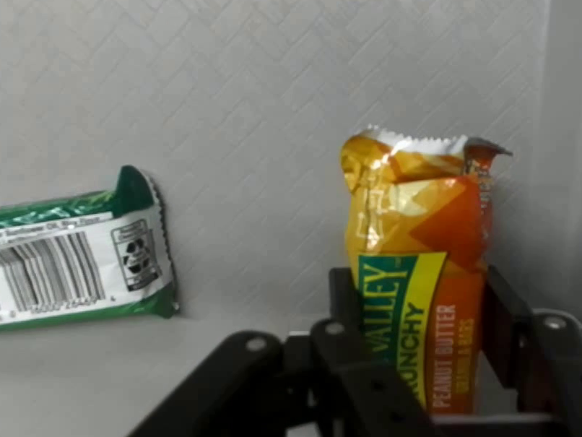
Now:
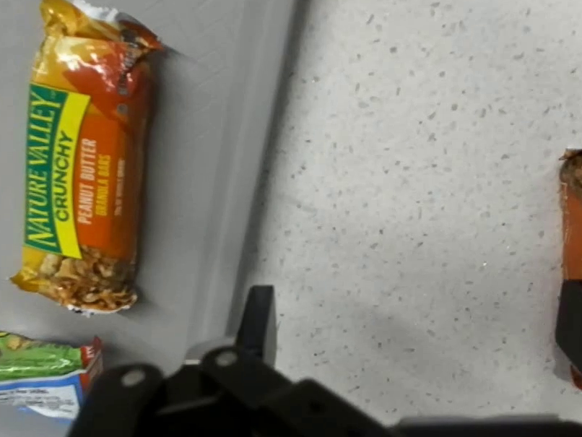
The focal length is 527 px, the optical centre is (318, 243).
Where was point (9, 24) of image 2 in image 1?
[276, 134]
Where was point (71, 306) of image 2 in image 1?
out of view
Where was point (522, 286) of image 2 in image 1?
out of view
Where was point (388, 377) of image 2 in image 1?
out of view
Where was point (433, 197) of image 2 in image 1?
out of view
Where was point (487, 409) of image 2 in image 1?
out of view
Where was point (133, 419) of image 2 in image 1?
on the gripper
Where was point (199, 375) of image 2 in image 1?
on the gripper
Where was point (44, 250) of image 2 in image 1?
hidden
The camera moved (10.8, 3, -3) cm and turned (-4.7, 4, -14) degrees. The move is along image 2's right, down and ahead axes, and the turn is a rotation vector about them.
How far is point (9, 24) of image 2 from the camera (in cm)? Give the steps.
In image 1: (276, 134)
Lens distortion: small
With the camera's turn undone = (276, 134) rotated by (4.7, -4, 14) degrees = (272, 76)
Disparity in x = 272 − 9 = 263 px
Pixels from centre = 272 − 318 = -46 px
Depth = (focal length × move right − pixels from centre × move ahead) / disparity = (527 × 10.8 − (-46) × (-3)) / 263 = (5691.6 − 138) / 263 = 5553.6 / 263 = 21.1 cm
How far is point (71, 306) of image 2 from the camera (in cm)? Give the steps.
In image 1: out of view, so can't triangulate
Depth ≈ 22.7 cm
